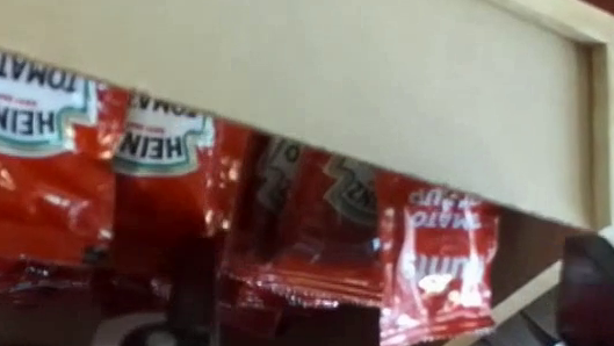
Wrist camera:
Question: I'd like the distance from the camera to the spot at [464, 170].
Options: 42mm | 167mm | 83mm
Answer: 167mm

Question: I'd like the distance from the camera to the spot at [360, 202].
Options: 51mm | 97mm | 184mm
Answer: 184mm

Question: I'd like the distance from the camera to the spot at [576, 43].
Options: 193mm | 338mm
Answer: 193mm

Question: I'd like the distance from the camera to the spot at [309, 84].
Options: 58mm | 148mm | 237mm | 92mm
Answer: 148mm

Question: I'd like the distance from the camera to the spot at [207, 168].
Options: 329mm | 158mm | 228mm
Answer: 158mm

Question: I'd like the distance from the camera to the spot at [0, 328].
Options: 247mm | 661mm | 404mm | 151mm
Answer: 247mm

